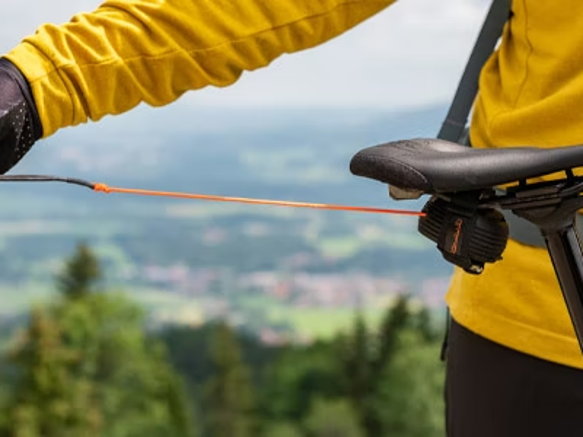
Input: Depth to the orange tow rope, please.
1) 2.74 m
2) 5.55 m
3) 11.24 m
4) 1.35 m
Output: 4) 1.35 m
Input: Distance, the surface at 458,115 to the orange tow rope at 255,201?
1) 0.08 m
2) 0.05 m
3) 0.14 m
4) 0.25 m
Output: 4) 0.25 m
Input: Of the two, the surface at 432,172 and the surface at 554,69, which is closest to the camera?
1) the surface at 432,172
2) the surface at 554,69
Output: 1) the surface at 432,172
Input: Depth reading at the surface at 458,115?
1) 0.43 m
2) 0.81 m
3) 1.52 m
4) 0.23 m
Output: 3) 1.52 m
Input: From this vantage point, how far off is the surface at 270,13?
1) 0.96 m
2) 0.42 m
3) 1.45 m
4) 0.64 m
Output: 3) 1.45 m
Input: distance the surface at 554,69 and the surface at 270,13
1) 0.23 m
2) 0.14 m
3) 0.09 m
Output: 1) 0.23 m
